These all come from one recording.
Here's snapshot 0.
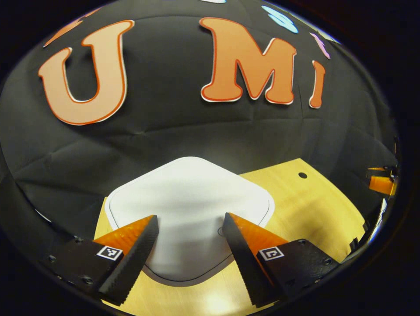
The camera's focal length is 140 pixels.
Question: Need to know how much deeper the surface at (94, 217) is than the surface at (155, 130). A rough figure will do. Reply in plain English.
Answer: With the surface at (155, 130) set to zero depth, the surface at (94, 217) sits at 9 cm.

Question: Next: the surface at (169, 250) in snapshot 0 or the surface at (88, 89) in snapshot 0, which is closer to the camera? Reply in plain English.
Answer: From the camera's viewpoint, the closer of the surface at (169, 250) in snapshot 0 and the surface at (88, 89) in snapshot 0 is the surface at (169, 250) in snapshot 0.

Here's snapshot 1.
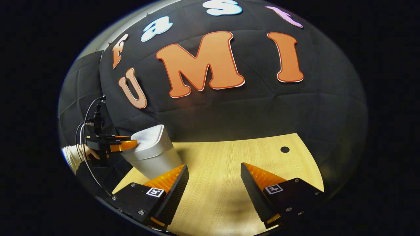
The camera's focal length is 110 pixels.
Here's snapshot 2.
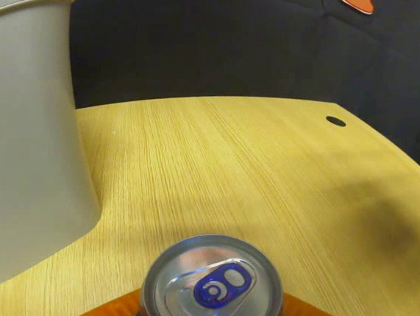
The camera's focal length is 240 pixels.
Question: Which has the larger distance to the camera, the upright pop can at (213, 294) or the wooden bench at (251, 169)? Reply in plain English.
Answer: Seen from the camera, of the upright pop can at (213, 294) and the wooden bench at (251, 169) the further one is the wooden bench.

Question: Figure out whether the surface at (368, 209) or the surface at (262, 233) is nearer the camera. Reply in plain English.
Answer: Comparing the surface at (262, 233) and the surface at (368, 209), the smaller distance from the camera belongs to the surface at (262, 233).

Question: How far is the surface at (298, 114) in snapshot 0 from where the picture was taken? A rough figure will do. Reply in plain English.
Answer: The distance from the camera to the surface at (298, 114) in snapshot 0 is 49 cm.

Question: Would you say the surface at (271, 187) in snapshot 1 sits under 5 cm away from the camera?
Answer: No

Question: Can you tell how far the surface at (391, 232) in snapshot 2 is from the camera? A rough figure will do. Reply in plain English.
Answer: From where the picture was taken, the surface at (391, 232) in snapshot 2 is about 24 cm away.

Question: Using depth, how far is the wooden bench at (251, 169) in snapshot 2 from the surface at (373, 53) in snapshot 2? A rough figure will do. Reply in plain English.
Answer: A string stretched from the wooden bench at (251, 169) in snapshot 2 to the surface at (373, 53) in snapshot 2 would measure 60 cm.

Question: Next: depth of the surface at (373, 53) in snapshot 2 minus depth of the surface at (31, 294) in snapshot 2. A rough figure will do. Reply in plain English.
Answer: The camera's distance to the surface at (373, 53) in snapshot 2 is greater than its distance to the surface at (31, 294) in snapshot 2 by 36 cm.

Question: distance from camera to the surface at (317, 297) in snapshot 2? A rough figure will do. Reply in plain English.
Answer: Looking through the camera, the surface at (317, 297) in snapshot 2 is about 17 cm away.

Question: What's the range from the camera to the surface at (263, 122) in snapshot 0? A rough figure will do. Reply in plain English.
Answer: The depth at the surface at (263, 122) in snapshot 0 is 45 cm.

